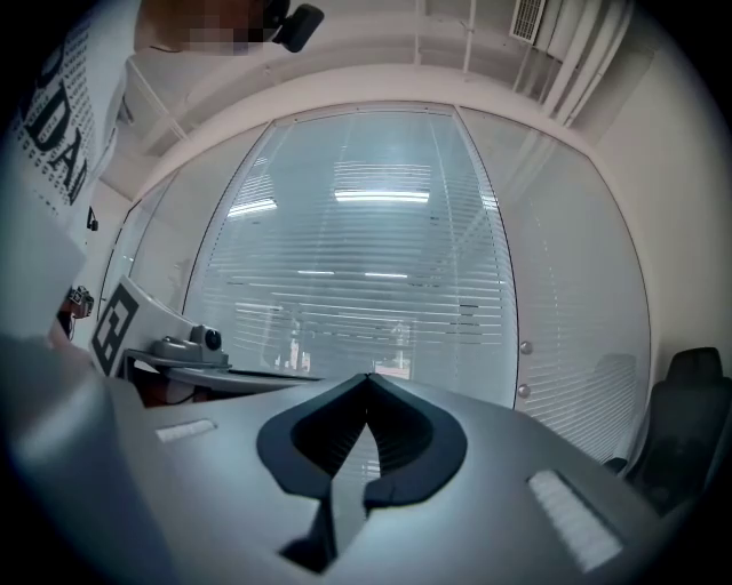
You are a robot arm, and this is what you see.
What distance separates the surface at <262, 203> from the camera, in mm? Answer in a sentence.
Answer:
The distance from the camera to the surface at <262, 203> is 543 mm.
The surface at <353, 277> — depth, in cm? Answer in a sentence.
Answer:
From the lens, the surface at <353, 277> is about 43.9 cm away.
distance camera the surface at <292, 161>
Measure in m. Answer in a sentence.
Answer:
From the viewpoint of this photo, the surface at <292, 161> is 0.588 m away.
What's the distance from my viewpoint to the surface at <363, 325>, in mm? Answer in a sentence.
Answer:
From where the picture was taken, the surface at <363, 325> is about 407 mm away.
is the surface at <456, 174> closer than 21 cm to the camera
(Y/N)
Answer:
N
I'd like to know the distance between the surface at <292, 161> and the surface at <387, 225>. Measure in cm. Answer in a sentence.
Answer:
The segment joining the surface at <292, 161> and the surface at <387, 225> has a length of 52.2 cm.
